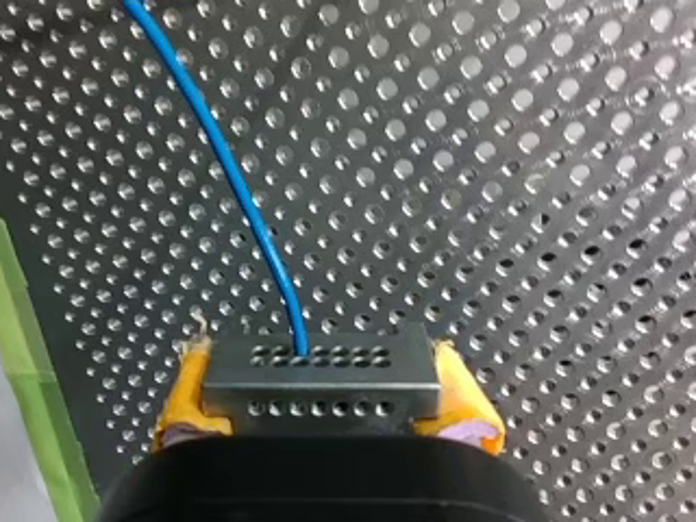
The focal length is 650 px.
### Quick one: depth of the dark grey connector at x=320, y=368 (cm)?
The dark grey connector at x=320, y=368 lies at roughly 11cm from the camera.

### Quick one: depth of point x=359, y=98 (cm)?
Point x=359, y=98 lies at roughly 33cm from the camera.

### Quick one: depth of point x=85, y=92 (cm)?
Point x=85, y=92 lies at roughly 36cm from the camera.

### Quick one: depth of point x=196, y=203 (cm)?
Point x=196, y=203 lies at roughly 37cm from the camera.

